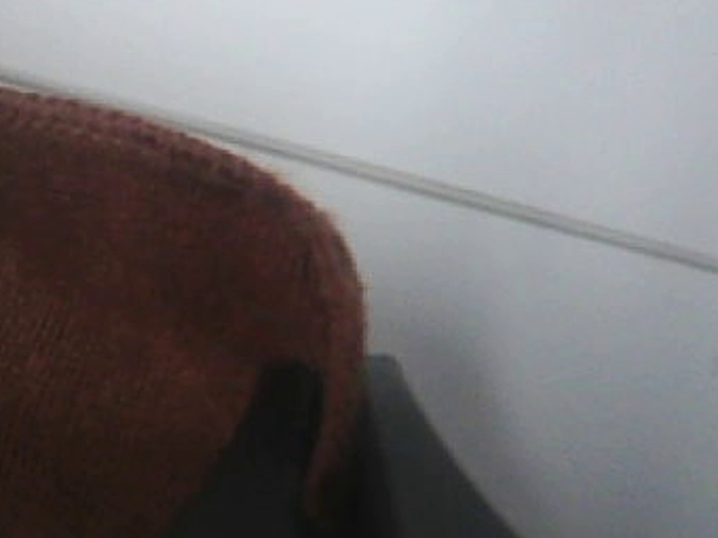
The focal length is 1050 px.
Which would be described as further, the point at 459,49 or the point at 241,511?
the point at 459,49

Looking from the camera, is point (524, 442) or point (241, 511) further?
point (524, 442)

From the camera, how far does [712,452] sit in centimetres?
20.5

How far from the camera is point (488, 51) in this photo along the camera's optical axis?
0.231 m

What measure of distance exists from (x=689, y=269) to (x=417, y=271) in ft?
0.179

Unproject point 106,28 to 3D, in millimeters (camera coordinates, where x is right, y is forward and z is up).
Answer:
(-57, 232, 54)

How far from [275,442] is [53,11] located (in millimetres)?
166

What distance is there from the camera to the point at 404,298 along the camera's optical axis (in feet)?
0.697

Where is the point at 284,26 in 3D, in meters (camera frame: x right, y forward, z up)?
(-0.017, 0.233, 0.054)

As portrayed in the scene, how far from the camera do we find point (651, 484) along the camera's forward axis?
7.97 inches

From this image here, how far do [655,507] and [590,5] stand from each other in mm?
108

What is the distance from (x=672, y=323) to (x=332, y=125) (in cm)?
8.0

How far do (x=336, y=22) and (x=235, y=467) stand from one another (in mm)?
157

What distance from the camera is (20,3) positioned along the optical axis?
0.767 ft

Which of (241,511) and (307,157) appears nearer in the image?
(241,511)

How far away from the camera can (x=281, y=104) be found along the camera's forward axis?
0.739 ft

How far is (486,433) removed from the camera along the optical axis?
204 millimetres

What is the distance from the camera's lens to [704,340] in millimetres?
213

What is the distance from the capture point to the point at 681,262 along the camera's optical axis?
0.216 meters

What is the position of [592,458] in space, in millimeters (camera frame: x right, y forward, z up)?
(43, 204, -35)

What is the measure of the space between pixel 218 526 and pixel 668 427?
0.140 meters
